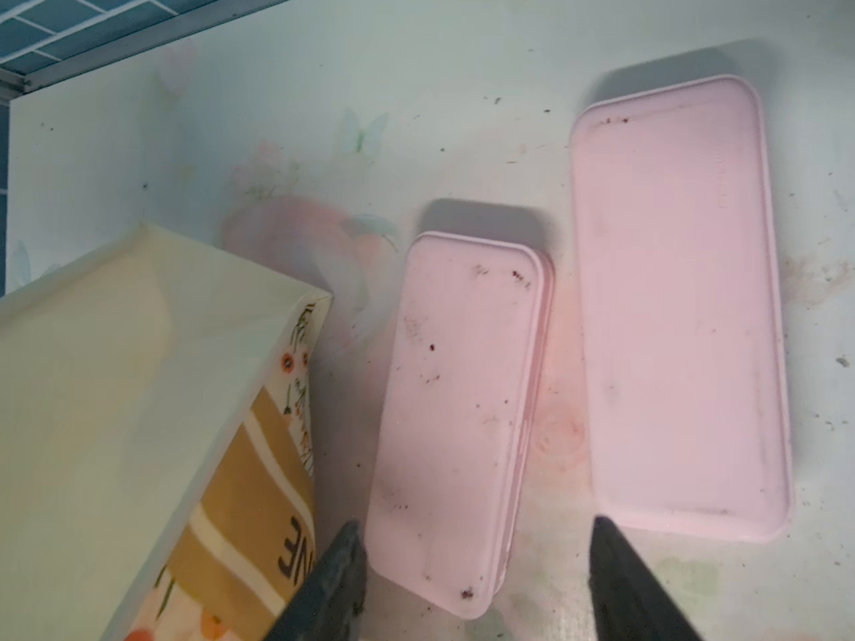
What's the distance from the claw tips to the wider pink case at pixel column 679, row 310? Use centimetres.

16.3

In the approach direction, what's the distance between the fingertips and the narrow pink pencil case at pixel column 464, row 407? Use centimetres.

13.8

Looking at the image, how far left or right of the fingertips is the narrow pink pencil case at pixel column 464, row 407? Use centimetres. Count left as positive.

+0.2

